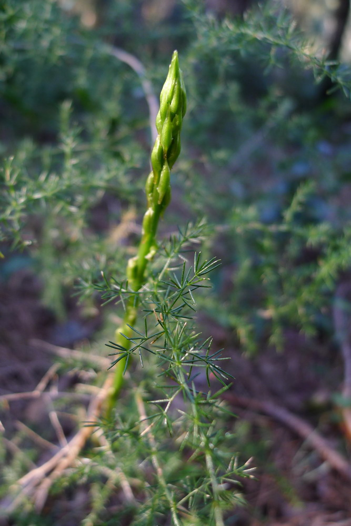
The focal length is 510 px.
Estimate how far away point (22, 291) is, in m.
0.402
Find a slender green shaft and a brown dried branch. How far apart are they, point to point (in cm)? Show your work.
Slender green shaft: pixel (154, 203), depth ≈ 20.0 cm
Brown dried branch: pixel (71, 353), depth ≈ 30.9 cm
Offset in the image plane ≈ 9.6 cm
Depth offset = 30.9 − 20.0 = 10.9 cm
Total distance = √(offset in the image plane² + depth offset²) = √(9.6² + 10.9²) = 14.5 cm
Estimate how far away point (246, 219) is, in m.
0.296
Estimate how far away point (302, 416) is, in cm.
35.4
